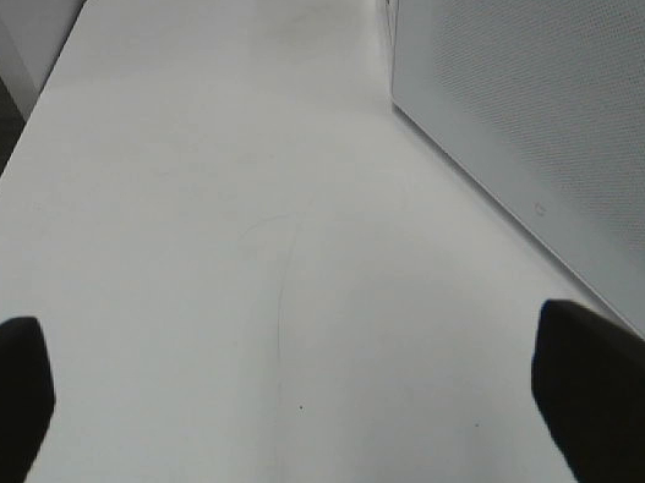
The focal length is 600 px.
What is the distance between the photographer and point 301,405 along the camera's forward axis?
0.382 metres

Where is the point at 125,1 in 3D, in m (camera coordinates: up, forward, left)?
(0.282, 0.692, 0.231)

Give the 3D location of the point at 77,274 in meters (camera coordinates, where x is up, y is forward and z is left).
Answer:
(-0.025, 0.450, 0.184)

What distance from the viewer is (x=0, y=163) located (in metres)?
1.500

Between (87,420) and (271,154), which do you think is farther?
(271,154)

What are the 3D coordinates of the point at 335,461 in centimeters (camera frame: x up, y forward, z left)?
(-12.8, 36.1, -0.8)

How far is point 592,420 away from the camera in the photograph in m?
0.107

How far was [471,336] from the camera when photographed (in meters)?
0.407

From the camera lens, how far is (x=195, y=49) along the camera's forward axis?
2.058 feet

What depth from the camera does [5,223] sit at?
0.485m

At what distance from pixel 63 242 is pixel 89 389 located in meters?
0.134

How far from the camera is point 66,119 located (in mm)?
564

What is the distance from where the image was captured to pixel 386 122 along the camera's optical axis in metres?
0.542

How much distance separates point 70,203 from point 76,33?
262mm

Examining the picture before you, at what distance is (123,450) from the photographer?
1.207 feet

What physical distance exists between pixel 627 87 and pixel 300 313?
24.0 cm

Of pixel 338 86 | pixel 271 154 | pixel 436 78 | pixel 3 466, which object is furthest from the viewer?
pixel 338 86

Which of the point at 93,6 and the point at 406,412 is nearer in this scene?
the point at 406,412

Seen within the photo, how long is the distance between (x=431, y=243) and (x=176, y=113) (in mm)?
274

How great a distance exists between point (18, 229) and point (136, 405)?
0.196 m

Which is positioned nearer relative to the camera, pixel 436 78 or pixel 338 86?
pixel 436 78

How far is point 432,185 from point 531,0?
171 mm

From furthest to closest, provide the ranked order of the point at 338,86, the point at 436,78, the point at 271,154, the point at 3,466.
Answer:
the point at 338,86, the point at 271,154, the point at 436,78, the point at 3,466
